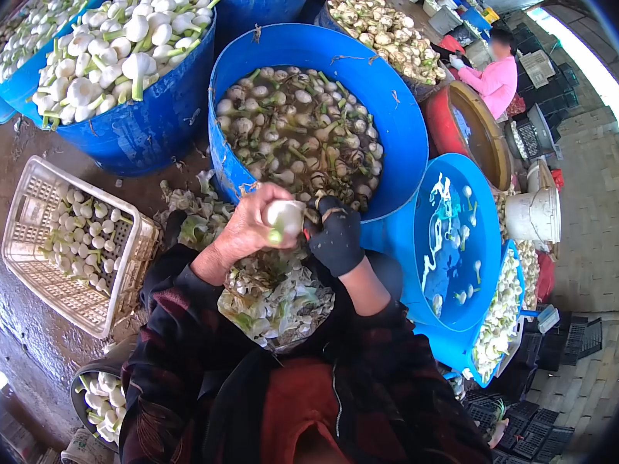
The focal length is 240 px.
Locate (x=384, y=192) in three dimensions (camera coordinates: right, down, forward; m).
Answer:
(0.236, -0.124, 0.715)

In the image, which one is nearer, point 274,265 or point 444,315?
point 274,265

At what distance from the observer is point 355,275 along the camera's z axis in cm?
32.4

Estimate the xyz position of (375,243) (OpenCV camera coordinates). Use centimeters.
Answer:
(19.1, 3.4, 67.5)

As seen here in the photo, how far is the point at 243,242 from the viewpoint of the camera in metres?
0.294

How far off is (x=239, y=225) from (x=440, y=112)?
920mm

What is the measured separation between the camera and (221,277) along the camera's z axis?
12.11 inches

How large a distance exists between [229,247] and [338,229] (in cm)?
14.1

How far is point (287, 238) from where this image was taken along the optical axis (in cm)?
31.3

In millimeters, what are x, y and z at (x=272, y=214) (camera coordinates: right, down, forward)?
(-48, -23, 310)

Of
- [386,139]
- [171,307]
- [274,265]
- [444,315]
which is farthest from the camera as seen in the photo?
[386,139]

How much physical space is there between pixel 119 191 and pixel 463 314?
135.6 cm

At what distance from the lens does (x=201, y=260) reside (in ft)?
0.963

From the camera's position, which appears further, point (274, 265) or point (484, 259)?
point (484, 259)

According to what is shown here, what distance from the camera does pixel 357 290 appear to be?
0.331 meters

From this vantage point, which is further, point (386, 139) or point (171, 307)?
point (386, 139)

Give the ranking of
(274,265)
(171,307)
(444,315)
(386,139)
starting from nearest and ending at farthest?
1. (171,307)
2. (274,265)
3. (444,315)
4. (386,139)

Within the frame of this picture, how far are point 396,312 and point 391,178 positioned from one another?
1.686 feet

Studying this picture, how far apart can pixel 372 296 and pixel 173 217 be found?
2.228 ft

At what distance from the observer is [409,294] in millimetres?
588

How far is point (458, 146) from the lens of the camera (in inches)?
29.63

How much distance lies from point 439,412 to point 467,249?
72.9 cm

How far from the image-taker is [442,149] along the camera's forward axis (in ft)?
2.668
